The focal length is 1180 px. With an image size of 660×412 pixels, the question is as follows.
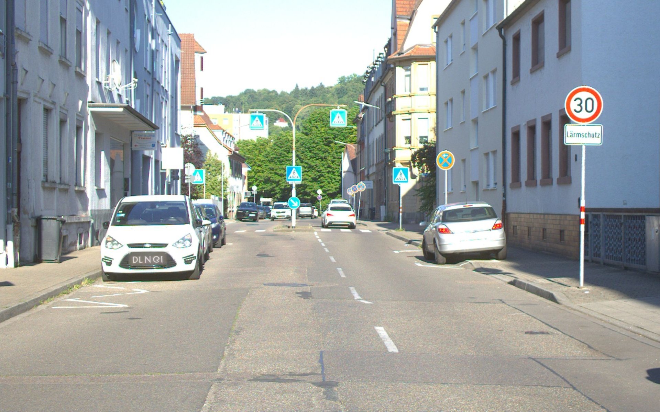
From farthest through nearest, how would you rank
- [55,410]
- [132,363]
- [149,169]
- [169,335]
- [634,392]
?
[149,169] → [169,335] → [132,363] → [634,392] → [55,410]

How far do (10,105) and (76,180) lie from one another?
7331 millimetres

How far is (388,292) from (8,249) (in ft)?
29.2

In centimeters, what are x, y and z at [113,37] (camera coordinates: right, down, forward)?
(-667, -508, 3662)

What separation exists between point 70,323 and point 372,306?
430 centimetres

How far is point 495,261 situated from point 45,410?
20.9 m

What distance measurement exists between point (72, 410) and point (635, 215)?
677 inches

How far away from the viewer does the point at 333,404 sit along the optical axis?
27.8ft

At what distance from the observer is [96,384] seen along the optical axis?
31.7 ft

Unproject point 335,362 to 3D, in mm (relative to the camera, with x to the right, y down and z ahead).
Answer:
(70, 1448, 10702)

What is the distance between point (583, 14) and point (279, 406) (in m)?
21.6

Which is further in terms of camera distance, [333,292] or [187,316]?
[333,292]

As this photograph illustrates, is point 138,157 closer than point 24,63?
No

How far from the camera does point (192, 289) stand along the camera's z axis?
64.8 feet

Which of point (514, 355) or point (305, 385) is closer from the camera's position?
point (305, 385)

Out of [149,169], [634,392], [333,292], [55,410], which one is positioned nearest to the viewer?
[55,410]

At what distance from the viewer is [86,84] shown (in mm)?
32271

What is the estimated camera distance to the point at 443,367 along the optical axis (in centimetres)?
1055

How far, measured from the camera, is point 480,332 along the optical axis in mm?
13818

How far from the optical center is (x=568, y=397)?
30.1 feet

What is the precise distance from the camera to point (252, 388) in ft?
30.0

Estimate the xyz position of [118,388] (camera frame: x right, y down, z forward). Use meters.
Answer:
(-1.64, 1.46, 9.24)

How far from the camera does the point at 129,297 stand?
59.6 ft
